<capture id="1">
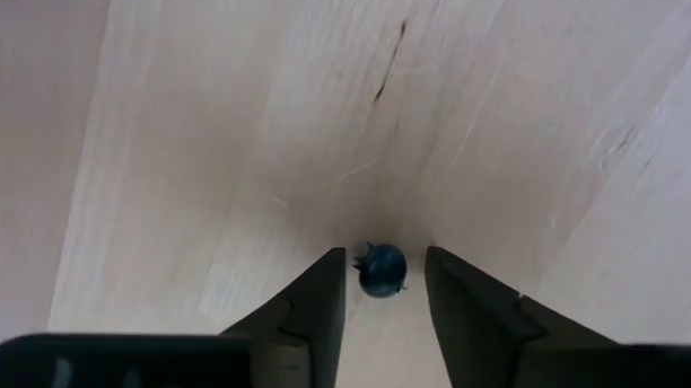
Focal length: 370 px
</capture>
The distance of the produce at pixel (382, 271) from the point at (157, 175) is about 0.07 meters.
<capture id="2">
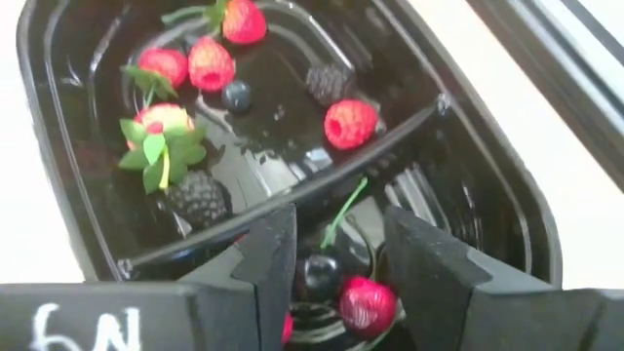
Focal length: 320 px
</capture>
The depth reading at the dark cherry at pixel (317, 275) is 0.14 meters.
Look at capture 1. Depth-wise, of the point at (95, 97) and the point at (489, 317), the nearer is the point at (489, 317).
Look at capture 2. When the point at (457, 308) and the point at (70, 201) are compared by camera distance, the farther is the point at (70, 201).
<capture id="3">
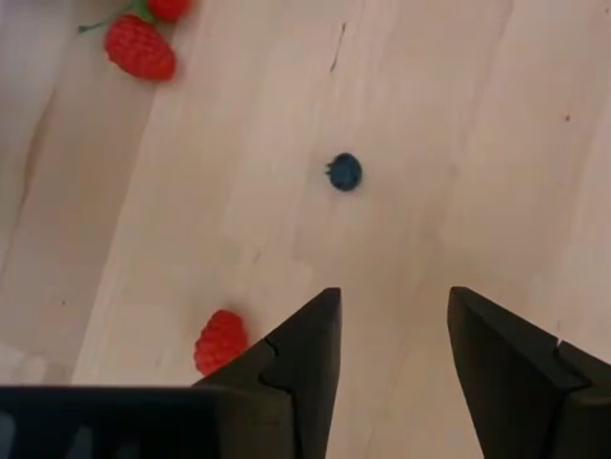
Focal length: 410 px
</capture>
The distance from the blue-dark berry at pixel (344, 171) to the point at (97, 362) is 0.14 meters.
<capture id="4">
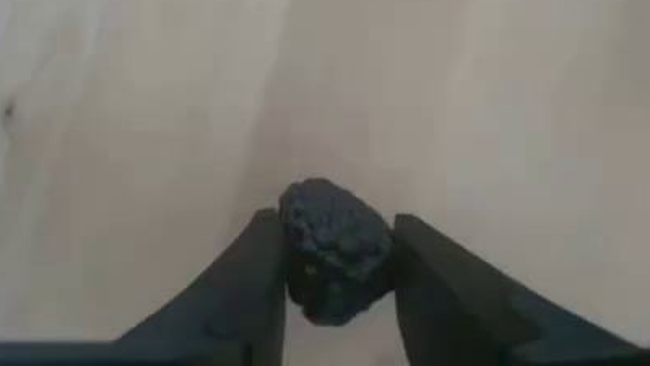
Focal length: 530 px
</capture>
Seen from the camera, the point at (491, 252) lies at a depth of 0.15 meters.
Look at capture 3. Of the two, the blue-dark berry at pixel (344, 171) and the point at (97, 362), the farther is the point at (97, 362).
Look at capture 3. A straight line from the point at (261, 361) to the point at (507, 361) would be 0.04 meters long.
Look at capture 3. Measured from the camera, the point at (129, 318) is 0.20 meters away.
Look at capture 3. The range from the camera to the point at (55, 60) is 0.20 meters.
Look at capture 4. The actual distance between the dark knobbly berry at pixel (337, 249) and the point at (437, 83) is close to 0.07 meters.
